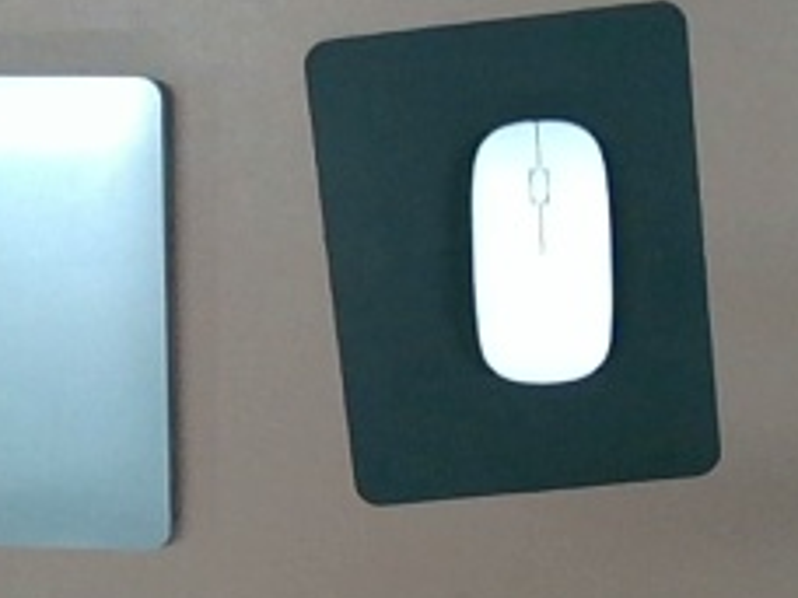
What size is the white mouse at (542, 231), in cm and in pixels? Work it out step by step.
True size: about 11.2 cm
Opposite edges: (542, 120), (542, 382)
Apparent size = 382 - 120 = 262 px
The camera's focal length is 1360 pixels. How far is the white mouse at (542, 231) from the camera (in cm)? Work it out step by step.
Distance = focal length * true size / apparent size = 1360 * 11.2 / 262 = 58.1 cm
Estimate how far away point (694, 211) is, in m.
0.591
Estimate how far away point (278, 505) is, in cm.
62.1
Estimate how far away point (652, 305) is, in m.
0.598
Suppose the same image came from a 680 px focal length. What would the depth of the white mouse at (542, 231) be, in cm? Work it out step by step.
Distance = focal length * true size / apparent size = 680 * 11.2 / 262 = 29.1 cm
